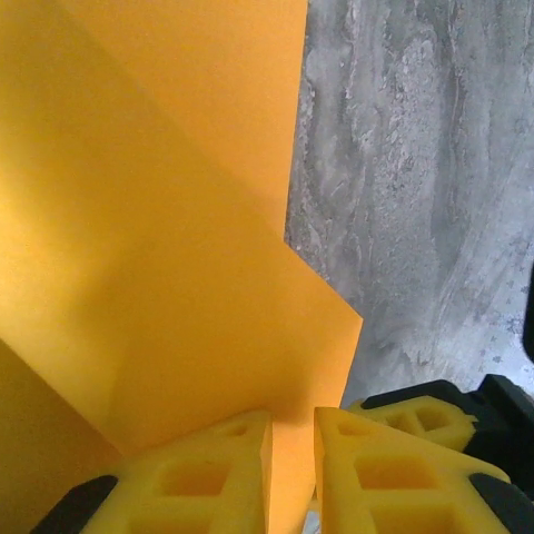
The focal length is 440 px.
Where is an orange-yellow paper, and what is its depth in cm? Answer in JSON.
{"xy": [109, 249], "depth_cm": 6.0}
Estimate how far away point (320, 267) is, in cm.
12.6
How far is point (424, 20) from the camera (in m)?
0.125
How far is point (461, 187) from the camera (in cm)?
21.5
